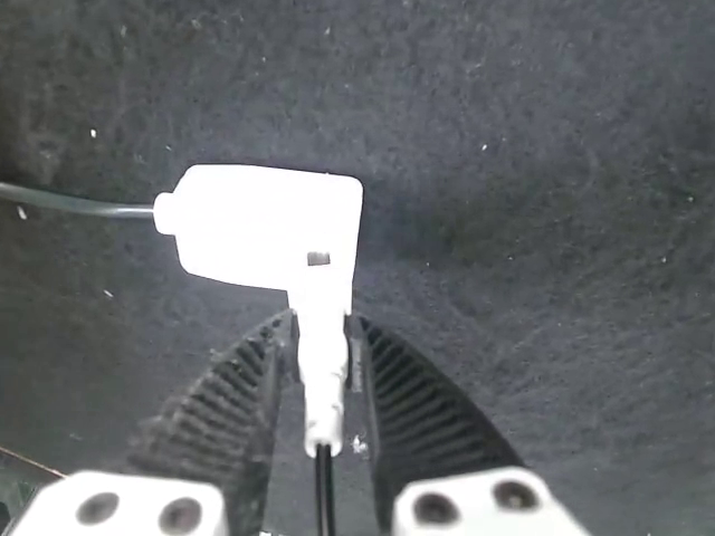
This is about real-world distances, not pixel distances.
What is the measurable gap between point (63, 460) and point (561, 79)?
0.257 meters

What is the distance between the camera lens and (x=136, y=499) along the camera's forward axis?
0.245 feet

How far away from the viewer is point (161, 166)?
0.143 meters

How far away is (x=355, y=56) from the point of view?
0.398 feet

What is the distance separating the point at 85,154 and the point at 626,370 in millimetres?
183

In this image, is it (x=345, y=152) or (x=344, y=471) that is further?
(x=344, y=471)

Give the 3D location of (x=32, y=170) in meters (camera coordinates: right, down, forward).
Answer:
(-0.092, -0.026, 0.147)

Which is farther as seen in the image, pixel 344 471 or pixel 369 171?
pixel 344 471

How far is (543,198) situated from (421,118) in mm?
41

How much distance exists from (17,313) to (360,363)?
0.139 metres

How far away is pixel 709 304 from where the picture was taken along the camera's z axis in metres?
0.155

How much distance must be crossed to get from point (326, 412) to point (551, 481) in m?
0.144

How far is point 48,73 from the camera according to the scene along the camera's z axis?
13.0cm

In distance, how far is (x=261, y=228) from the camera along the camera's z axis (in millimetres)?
134

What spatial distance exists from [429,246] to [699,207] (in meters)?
0.072

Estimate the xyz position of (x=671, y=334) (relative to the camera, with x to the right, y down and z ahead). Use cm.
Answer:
(10.2, 2.4, 16.3)

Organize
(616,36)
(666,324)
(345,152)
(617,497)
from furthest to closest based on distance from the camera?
(617,497), (666,324), (345,152), (616,36)

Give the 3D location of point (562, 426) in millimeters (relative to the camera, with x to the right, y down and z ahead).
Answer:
(80, 63, 192)

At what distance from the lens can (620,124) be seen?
126 mm

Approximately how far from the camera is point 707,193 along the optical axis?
5.28 inches

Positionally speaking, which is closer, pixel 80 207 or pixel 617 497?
pixel 80 207

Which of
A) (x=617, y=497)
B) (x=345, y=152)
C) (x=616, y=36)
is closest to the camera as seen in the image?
(x=616, y=36)

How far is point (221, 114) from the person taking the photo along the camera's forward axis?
132 mm
